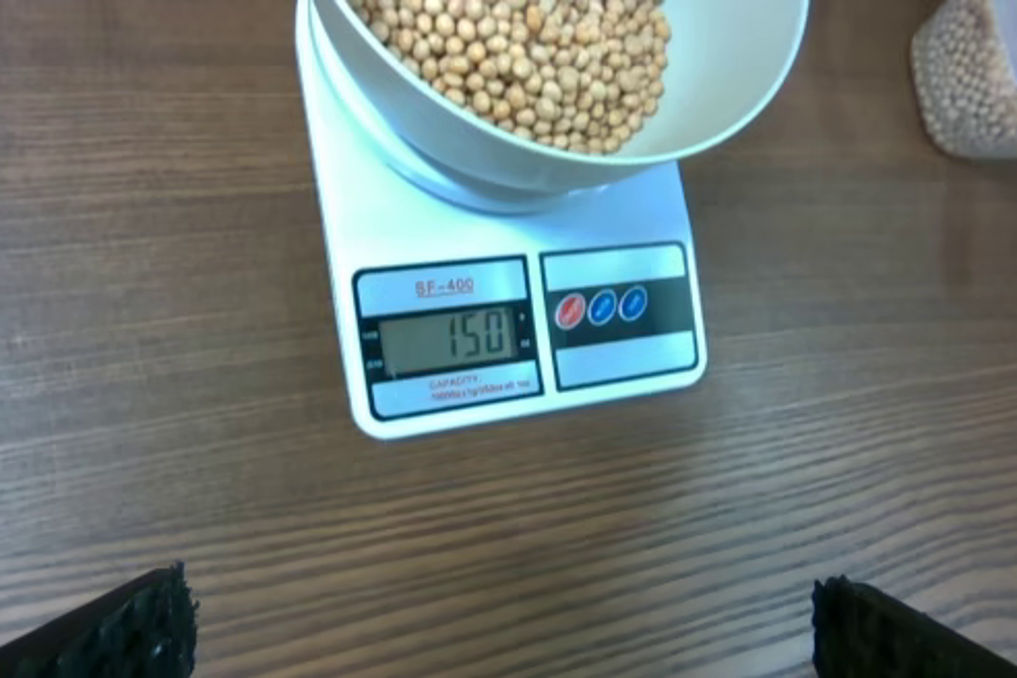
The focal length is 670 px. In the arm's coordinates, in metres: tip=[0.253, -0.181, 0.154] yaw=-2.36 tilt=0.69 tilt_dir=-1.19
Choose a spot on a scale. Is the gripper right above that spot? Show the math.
Scale: at (521, 309)
Going straight down, the gripper lands at: (383, 534)
Offset right in the image: about 0.048 m
Offset up in the image: about 0.087 m
Image right, in the arm's axes = (cos(yaw), sin(yaw)) = (cos(-2.36), sin(-2.36)) = (-0.710, -0.704)
Image up, in the arm's axes = (-sin(yaw), cos(yaw)) = (0.704, -0.710)
Move = offset right * image right + offset up * image up = 0.048 * (-0.710, -0.704) + 0.087 * (0.704, -0.710) = (0.027, -0.096) m
Target = tip + move = (0.253, -0.181) + (0.027, -0.096) = (0.280, -0.277) m
Length of the move = sqrt(0.027^2 + (-0.096)^2) = 0.100 m
Lined up (within 0.02 m)? 0.100 >= 0.02, so no
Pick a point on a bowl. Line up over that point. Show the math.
Bowl: at (732, 50)
Going straight down, the gripper lands at: (383, 534)
Offset right in the image: about 0.108 m
Offset up in the image: about 0.172 m
Image right, in the arm's axes = (cos(yaw), sin(yaw)) = (cos(-2.36), sin(-2.36)) = (-0.710, -0.704)
Image up, in the arm's axes = (-sin(yaw), cos(yaw)) = (0.704, -0.710)
Move = offset right * image right + offset up * image up = 0.108 * (-0.710, -0.704) + 0.172 * (0.704, -0.710) = (0.044, -0.198) m
Target = tip + move = (0.253, -0.181) + (0.044, -0.198) = (0.297, -0.379) m
Length of the move = sqrt(0.044^2 + (-0.198)^2) = 0.203 m
Lined up to begin with (within 0.02 m)? 0.203 >= 0.02, so no
